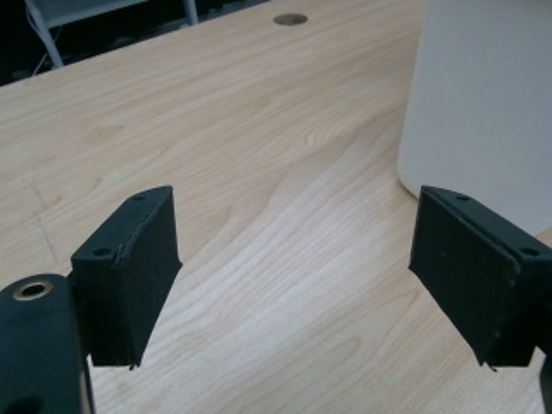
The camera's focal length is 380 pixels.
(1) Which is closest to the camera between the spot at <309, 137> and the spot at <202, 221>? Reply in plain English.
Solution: The spot at <202, 221> is in front.
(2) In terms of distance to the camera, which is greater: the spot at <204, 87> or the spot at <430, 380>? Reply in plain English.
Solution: The spot at <204, 87> is the more distant one.
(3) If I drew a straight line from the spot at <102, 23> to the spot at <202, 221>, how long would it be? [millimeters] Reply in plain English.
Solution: About 2200 mm.
